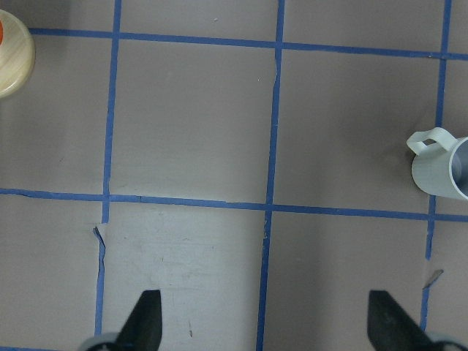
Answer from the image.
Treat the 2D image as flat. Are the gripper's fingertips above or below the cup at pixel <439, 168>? below
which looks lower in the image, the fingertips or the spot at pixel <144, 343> the spot at pixel <144, 343>
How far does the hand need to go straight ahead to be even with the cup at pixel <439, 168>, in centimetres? 27.3
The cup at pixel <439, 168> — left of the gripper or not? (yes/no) no
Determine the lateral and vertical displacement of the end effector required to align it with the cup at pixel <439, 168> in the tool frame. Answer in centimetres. right by 24.6, up by 3.9
